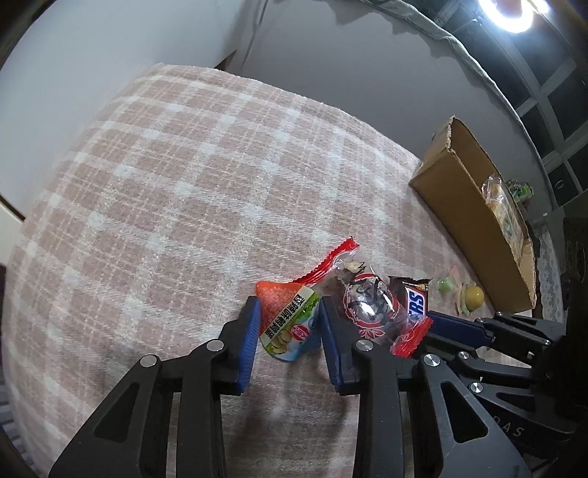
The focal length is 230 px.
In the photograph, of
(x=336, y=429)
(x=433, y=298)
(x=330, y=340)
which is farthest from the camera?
(x=433, y=298)

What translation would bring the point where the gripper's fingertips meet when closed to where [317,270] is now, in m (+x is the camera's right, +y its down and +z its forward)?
(0.016, -0.019, 0.001)

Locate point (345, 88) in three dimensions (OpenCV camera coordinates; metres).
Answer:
(0.157, -0.444, 0.521)

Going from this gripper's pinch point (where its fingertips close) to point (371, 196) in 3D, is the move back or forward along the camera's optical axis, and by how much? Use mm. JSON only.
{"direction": "forward", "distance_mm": 49}

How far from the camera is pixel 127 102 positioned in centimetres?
13.5

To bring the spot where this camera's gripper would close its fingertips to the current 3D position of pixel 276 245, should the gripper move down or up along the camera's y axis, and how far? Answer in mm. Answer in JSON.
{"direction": "up", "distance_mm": 34}

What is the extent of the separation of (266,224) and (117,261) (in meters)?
0.10

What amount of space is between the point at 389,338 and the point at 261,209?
111 mm

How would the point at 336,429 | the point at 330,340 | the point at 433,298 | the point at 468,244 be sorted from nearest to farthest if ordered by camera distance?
the point at 330,340
the point at 336,429
the point at 433,298
the point at 468,244

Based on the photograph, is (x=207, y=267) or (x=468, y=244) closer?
(x=207, y=267)

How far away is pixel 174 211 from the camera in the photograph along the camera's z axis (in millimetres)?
123

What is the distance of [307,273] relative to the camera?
0.14 m

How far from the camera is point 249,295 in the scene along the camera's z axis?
0.398ft

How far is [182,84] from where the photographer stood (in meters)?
0.16

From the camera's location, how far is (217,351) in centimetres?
7.4

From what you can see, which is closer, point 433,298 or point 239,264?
point 239,264

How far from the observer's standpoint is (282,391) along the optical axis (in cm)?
10.6

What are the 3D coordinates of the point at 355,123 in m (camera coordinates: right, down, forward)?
(0.070, -0.128, 0.209)

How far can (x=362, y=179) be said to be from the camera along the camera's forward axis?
0.18m

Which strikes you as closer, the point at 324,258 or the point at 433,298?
the point at 324,258

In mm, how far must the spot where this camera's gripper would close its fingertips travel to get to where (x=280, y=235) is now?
42

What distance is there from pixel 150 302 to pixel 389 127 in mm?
757

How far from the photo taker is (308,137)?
0.591ft

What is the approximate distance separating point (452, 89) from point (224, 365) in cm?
76.1

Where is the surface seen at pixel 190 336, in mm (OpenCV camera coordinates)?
(-52, 48, 103)

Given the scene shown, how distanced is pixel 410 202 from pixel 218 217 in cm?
17.7

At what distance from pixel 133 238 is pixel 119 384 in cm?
8.6
